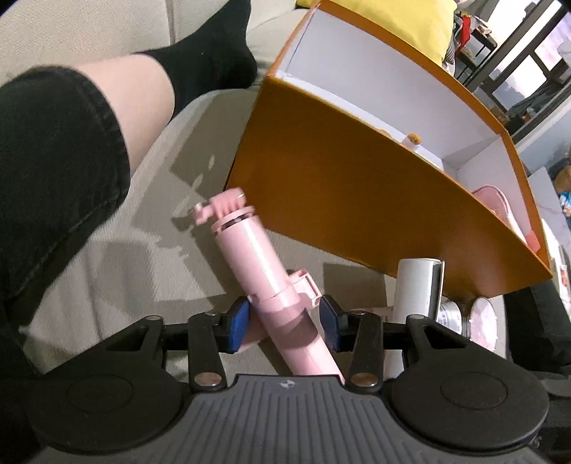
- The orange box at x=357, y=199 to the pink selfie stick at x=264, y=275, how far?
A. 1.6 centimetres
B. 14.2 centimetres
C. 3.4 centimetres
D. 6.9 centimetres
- D. 6.9 centimetres
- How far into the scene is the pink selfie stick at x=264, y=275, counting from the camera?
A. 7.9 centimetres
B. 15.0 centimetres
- B. 15.0 centimetres
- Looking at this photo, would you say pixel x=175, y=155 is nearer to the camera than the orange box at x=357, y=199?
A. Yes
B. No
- B. No
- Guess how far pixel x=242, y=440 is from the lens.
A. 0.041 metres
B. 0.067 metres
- A. 0.041 metres
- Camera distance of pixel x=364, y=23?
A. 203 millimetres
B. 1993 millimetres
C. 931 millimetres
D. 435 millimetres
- A. 203 millimetres
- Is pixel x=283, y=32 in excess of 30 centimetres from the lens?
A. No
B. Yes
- B. Yes
